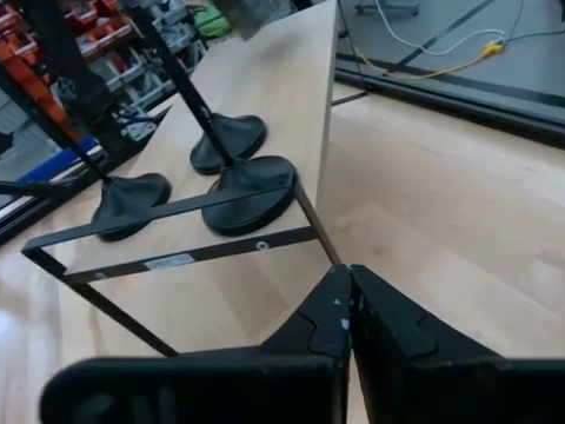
> I want to know how far the spot at column 518, row 24 is from the camera. Tell me briefly.
Roughly 214.9 centimetres from the viewpoint.
> Who is nearer to the camera, the spot at column 431, row 58 or the spot at column 327, row 242? Tell me briefly.
The spot at column 327, row 242.
> What distance is the spot at column 30, row 246 from the camera at? Tell me briefly.
26.6 centimetres or so.
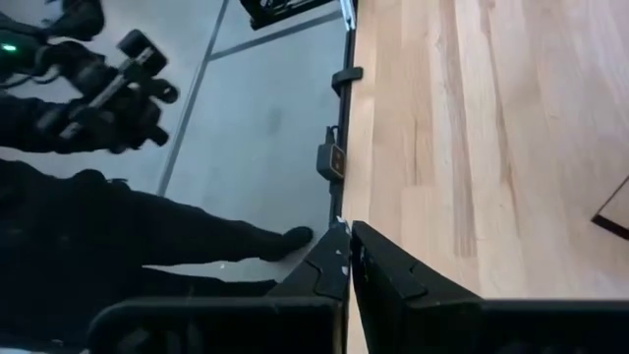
> I want to know how far the spot at column 414, row 19 is from the camera. Tell me briefly.
Roughly 58.6 centimetres from the viewpoint.
> Who is nearer to the camera, the spot at column 481, row 42 or the spot at column 227, row 127? Tell me briefly.
The spot at column 481, row 42.
> What distance is the spot at column 352, row 201 from the camera at? Tell me briefly.
49.3 centimetres or so.
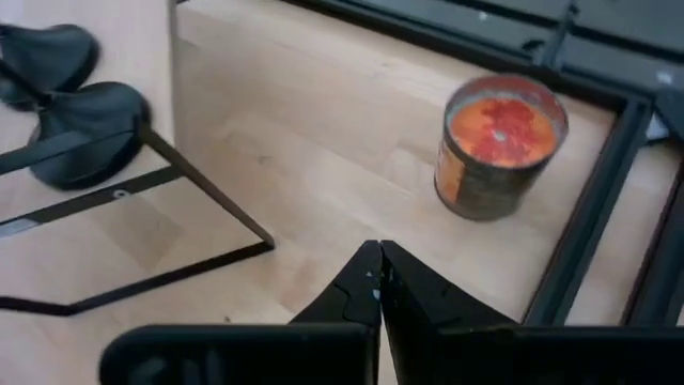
> I want to know how far the spot at column 335, row 213 is from the camera. Tell me briefly.
Roughly 30.9 centimetres from the viewpoint.
> Who is nearer to the camera, the spot at column 602, row 154 or the spot at column 92, row 57? Tell me briefly.
The spot at column 92, row 57.
> What distance is the spot at column 579, row 228 from the camera at? Tell me briefly.
25.0 centimetres or so.
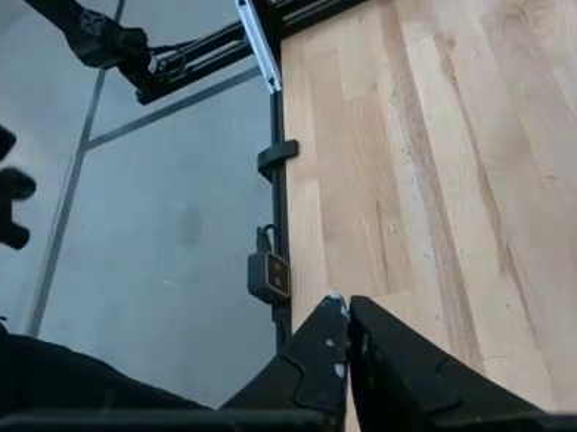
> I want to know how far the spot at column 213, row 112 is from the camera. Tell me briefly.
Roughly 235.7 centimetres from the viewpoint.
> Who is nearer to the camera, the spot at column 71, row 242 or the spot at column 201, row 286? Tell me briefly.
The spot at column 201, row 286.
> What distance is the spot at column 68, row 183 from the camera at? Tell me briefly.
267.4 centimetres or so.
